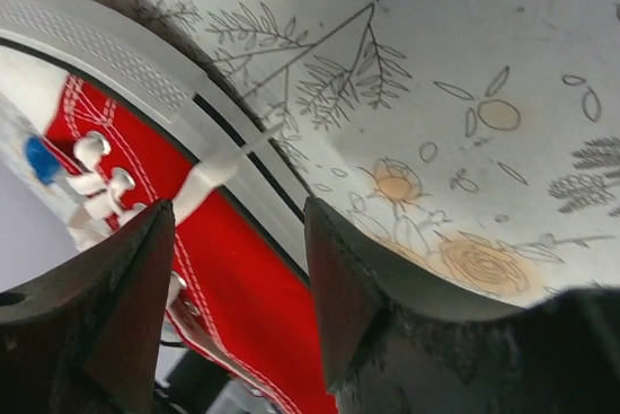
1. Tell me if the red shoe is further right than the fingers. Return JSON.
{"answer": false}
2. how far forward along the gripper's axis is the red shoe relative to the finger tips
(Unit: millimeters) Return JSON.
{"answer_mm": 35}
